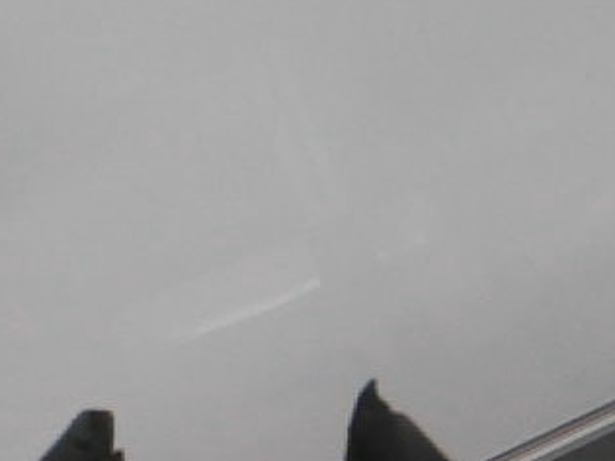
Q1. The spot at 494,118 and the spot at 151,165: which of them is farther from the lens?
A1. The spot at 494,118.

Q2. What's the z-distance of the spot at 194,401 from the camera? No need to be exact.
A2. Around 38cm.

Q3. camera to the spot at 276,170 distance pls
No need to be exact.
A3. Around 35cm.

Q4. The spot at 164,260: more than 20cm from the lens or not? (Y/N)
A4. Y.

Q5. Taking depth into account, what's the distance between the spot at 323,49 and the spot at 164,260? No need to be exact.
A5. Around 9cm.

Q6. If I'm looking through this camera, how far away is the spot at 323,49? No need to be exact.
A6. Around 34cm.

